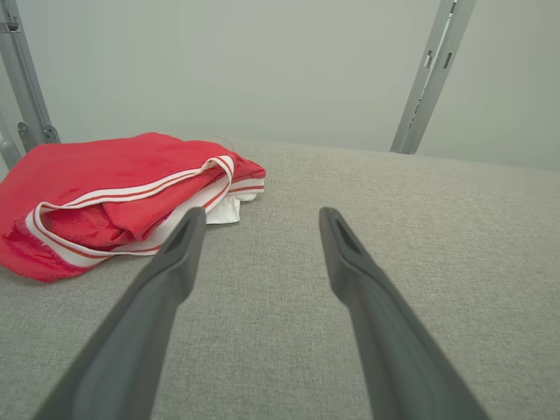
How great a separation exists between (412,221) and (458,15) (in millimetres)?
603

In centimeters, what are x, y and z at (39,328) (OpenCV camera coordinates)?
(-16.3, 8.1, 17.6)

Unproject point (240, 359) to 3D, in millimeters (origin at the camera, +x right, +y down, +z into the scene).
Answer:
(-25, 96, 183)

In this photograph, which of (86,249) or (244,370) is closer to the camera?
(244,370)

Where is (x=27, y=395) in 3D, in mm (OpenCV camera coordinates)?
(-146, 109, 148)

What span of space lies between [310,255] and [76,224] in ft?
0.634

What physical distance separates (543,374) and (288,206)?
230mm

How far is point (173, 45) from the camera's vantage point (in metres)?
0.636

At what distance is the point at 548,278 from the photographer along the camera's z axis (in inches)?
10.47

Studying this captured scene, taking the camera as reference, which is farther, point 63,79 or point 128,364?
point 63,79

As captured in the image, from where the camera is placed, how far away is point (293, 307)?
21.5cm

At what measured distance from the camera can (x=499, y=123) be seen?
0.778 m

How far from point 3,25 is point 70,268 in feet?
2.562

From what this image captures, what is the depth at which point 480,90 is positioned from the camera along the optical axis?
0.729m

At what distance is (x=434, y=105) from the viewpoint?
75.2 centimetres

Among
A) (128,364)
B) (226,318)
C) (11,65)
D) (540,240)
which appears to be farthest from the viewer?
(11,65)

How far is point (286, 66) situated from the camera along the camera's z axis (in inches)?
26.65

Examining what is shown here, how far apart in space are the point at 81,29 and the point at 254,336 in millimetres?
794

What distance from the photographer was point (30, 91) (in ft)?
2.179

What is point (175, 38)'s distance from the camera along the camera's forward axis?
628mm

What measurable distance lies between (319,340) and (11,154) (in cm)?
84.4

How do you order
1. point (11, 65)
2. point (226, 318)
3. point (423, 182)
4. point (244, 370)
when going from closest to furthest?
point (244, 370) → point (226, 318) → point (423, 182) → point (11, 65)

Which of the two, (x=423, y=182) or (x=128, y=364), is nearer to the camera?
(x=128, y=364)
